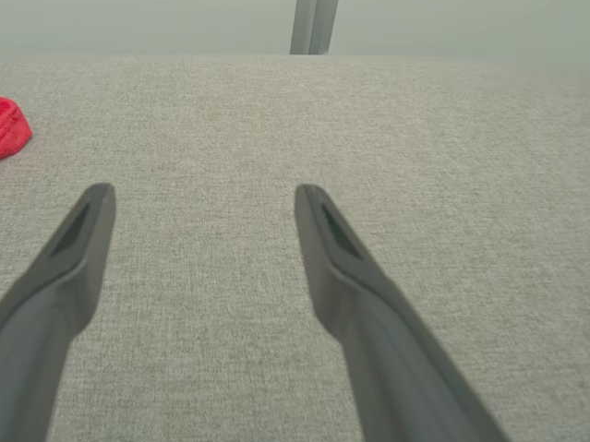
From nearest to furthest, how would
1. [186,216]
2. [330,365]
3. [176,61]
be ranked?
[330,365] → [186,216] → [176,61]

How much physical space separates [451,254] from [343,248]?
0.159 metres

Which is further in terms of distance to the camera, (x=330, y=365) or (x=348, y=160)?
(x=348, y=160)

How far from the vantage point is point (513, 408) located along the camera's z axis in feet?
0.632

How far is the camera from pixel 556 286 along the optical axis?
0.783 feet

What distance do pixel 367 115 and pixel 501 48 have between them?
57.0cm

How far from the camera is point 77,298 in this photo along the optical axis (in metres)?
0.079

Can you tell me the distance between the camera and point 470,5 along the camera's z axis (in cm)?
71.9

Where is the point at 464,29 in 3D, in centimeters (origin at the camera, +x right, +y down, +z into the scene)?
(26.1, -29.8, 74.4)

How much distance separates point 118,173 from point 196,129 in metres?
0.066

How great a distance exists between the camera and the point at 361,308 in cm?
8.5

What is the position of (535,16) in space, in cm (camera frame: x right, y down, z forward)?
(37.0, -31.9, 75.8)

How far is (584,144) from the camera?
33.7 cm

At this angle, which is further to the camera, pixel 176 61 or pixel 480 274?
pixel 176 61

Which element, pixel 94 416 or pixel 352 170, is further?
pixel 352 170

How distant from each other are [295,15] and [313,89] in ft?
1.172

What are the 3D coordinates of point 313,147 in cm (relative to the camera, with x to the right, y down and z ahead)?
(1.1, -4.7, 29.1)

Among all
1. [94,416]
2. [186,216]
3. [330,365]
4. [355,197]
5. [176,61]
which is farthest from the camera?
[176,61]

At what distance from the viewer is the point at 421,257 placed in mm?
236

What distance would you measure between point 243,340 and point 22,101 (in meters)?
0.237

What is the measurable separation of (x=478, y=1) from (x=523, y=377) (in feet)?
2.205

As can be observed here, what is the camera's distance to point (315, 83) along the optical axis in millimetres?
364

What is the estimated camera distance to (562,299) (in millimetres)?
234
